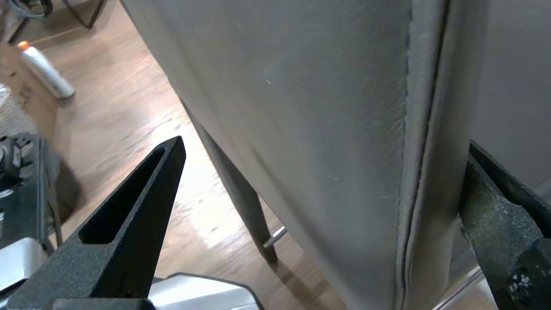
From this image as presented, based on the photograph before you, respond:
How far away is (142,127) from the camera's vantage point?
4.108ft

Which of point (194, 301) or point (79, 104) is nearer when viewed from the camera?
point (194, 301)

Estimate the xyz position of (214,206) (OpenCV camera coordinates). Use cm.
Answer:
(-17.5, 14.8, 94.5)

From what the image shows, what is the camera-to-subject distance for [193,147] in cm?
113.2

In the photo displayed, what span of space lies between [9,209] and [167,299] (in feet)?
0.915

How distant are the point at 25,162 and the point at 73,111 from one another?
1.109 meters

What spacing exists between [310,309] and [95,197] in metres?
0.763

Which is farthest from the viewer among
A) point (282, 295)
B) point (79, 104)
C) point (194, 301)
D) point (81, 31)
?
point (81, 31)

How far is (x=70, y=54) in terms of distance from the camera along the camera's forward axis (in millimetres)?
1795

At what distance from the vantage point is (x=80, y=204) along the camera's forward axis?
1.040 metres

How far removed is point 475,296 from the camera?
657 millimetres

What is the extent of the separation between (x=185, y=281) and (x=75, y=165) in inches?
31.82

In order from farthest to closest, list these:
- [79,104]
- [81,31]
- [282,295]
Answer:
1. [81,31]
2. [79,104]
3. [282,295]

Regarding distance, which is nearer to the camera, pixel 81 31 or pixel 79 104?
pixel 79 104

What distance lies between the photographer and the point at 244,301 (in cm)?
54.3

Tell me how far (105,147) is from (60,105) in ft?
1.512

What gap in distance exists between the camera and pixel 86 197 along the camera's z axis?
1.058m

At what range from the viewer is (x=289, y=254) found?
802 mm

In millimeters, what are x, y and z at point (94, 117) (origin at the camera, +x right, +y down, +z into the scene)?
(-733, -150, 1346)

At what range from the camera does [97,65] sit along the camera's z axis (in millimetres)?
1653

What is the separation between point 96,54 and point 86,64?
0.089 meters

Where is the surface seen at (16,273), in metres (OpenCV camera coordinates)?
(-0.256, 0.117, 0.328)
